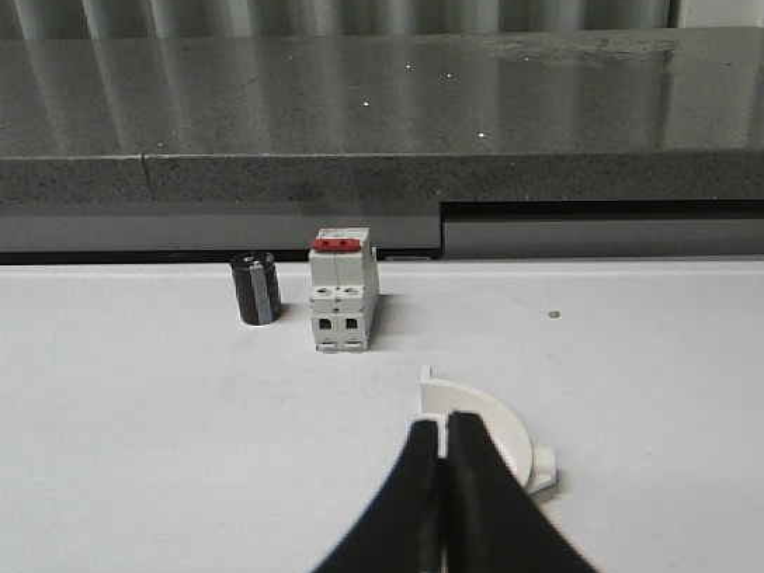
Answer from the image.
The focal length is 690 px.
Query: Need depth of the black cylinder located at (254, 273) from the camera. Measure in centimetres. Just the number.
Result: 48
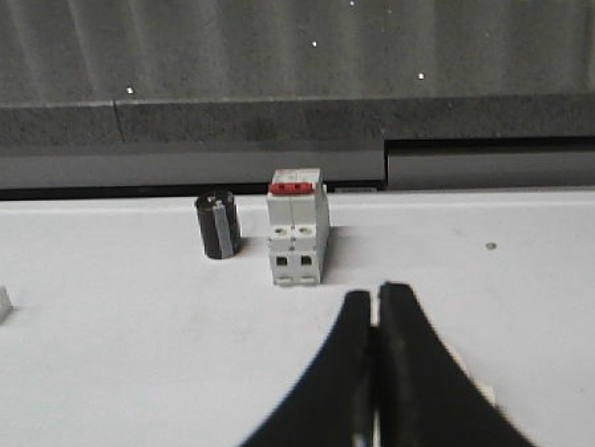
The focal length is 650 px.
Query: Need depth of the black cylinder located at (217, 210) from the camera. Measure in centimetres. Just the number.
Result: 50
